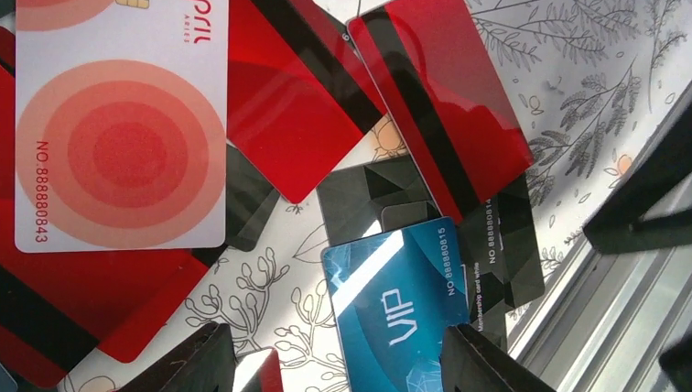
**Question:** The point at (318, 299) vs the point at (134, 287), which is nearer the lens?
**Answer:** point at (134, 287)

**Question:** is the point at (178, 307) behind the point at (481, 216) depth-wise
(Y/N)
**Answer:** N.

**Question:** is the camera less than 1.9 inches away from the point at (88, 56)
(Y/N)
**Answer:** N.

